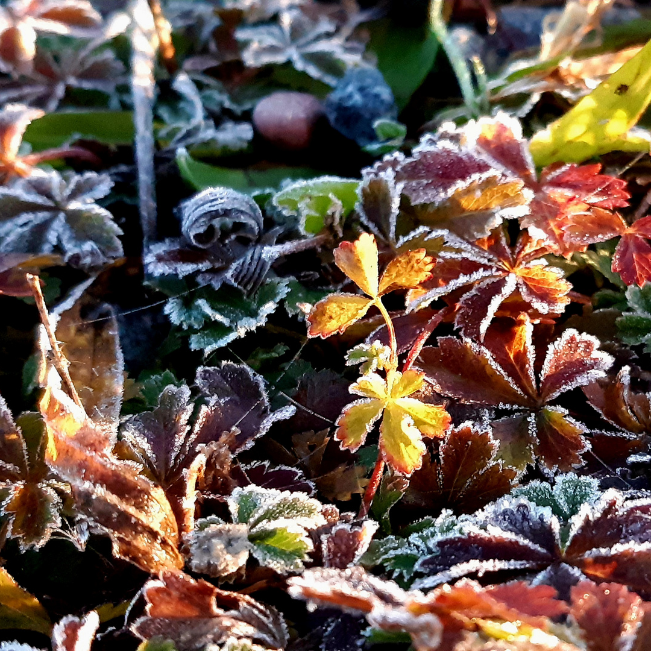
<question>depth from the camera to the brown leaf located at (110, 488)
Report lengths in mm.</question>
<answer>About 140 mm.</answer>
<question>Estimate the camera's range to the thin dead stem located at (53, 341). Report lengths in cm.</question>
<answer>Roughly 15.9 cm from the viewpoint.</answer>
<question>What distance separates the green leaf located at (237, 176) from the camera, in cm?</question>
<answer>About 23.0 cm.</answer>
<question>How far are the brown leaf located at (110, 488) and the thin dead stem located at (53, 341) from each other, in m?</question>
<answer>Somewhere around 0.032 m.</answer>
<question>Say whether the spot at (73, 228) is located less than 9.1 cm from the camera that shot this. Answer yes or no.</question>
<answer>no</answer>
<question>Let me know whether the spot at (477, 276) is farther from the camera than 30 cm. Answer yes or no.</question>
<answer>no</answer>
